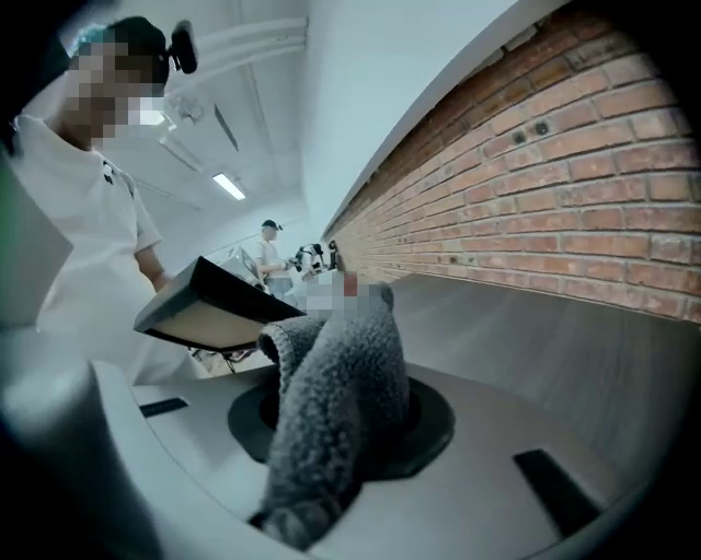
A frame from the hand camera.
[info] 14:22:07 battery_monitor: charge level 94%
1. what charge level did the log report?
94%
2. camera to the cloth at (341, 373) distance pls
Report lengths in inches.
2.3 inches
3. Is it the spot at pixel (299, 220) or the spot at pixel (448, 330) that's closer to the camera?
The spot at pixel (448, 330)
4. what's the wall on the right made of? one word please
brick
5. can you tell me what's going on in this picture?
a fisheye view from a gripper shows a grey fluffy cloth up close, with a person in a white shirt and dark cap standing on the left, another person further back, and a brick wall on the right.
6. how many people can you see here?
there are two people in view.
